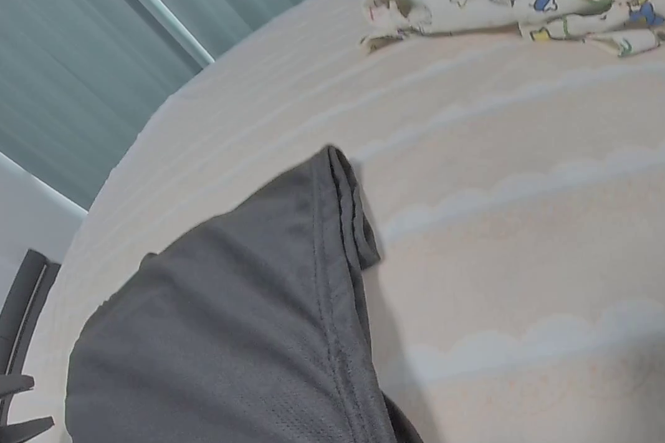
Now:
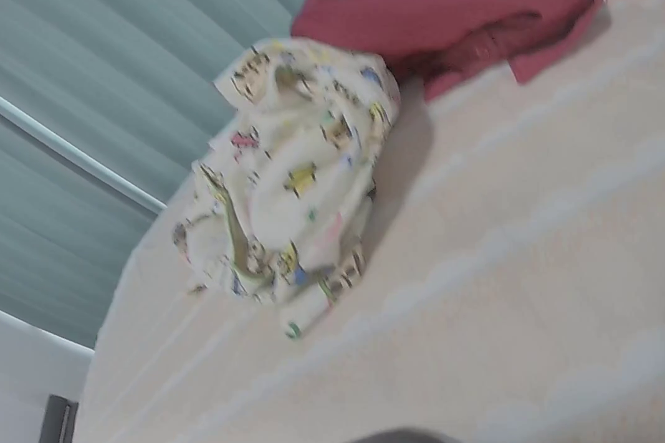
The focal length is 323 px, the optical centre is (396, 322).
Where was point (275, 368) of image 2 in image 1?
[597, 69]
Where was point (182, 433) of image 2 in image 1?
[385, 136]
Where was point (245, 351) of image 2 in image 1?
[527, 61]
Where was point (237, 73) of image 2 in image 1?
out of view
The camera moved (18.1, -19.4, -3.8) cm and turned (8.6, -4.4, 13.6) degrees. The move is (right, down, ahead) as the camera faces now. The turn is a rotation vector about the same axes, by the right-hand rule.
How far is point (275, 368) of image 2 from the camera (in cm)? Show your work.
Match in image 1: (597, 69)
Lens distortion: too large to triangulate
Estimated depth ~ 20.6 cm
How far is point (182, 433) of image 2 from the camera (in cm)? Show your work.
Match in image 1: (385, 136)
Lens distortion: too large to triangulate
Estimated depth ~ 25.7 cm
